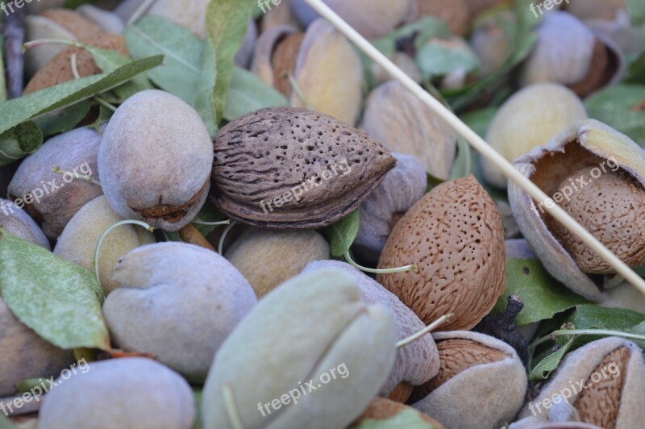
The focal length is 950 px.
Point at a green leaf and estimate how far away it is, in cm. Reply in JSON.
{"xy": [535, 292], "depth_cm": 20.7}
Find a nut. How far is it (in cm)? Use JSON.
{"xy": [293, 168], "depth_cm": 19.1}
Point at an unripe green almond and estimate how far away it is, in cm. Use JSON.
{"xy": [176, 305], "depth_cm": 16.5}
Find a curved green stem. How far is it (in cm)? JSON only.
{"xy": [380, 271], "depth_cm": 19.0}
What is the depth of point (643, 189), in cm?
19.7
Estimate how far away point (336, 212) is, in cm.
19.7
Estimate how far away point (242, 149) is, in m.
0.194
